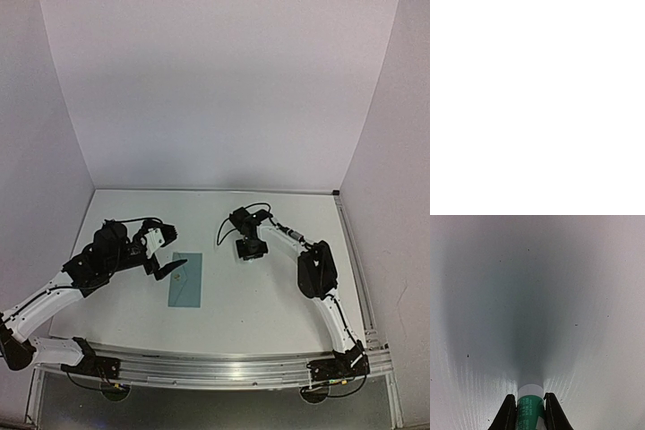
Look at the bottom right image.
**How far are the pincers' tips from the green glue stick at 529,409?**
0.5in

